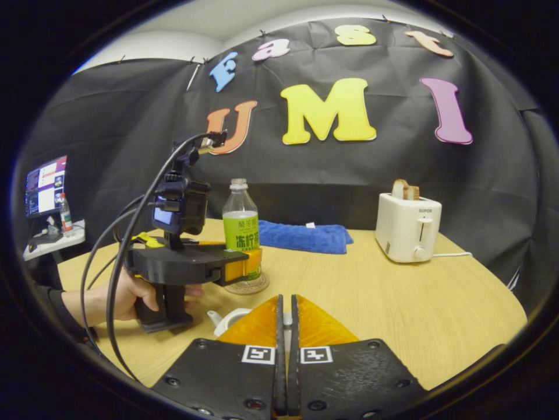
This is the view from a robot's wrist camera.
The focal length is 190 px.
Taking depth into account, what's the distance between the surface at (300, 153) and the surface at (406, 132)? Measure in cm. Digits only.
40.0
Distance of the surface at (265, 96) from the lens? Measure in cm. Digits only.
72.5
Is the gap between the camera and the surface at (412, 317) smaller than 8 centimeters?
no
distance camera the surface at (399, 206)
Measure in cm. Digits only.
35.3
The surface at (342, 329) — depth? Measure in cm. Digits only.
8.1
